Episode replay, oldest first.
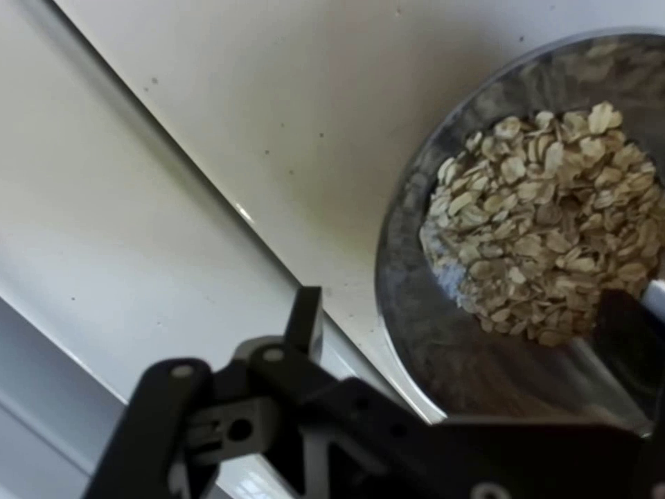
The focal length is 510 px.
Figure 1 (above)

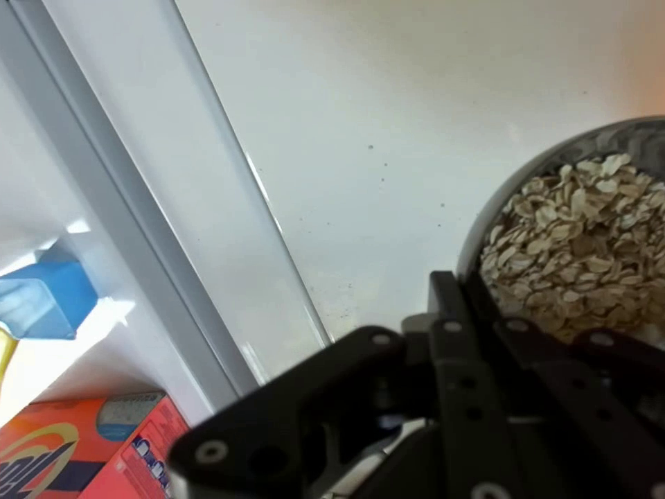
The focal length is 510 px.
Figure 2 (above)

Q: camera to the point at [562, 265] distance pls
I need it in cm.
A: 19.7
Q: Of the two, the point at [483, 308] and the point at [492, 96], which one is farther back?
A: point at [492, 96]
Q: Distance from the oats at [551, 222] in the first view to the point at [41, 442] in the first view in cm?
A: 24.1
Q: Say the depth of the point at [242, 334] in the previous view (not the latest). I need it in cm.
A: 20.6
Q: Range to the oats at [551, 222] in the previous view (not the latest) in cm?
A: 17.6
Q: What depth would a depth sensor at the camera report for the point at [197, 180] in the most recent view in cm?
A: 37.1
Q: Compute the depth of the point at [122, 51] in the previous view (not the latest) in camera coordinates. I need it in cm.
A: 17.3
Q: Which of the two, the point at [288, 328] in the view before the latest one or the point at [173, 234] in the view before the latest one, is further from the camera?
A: point at [173, 234] in the view before the latest one
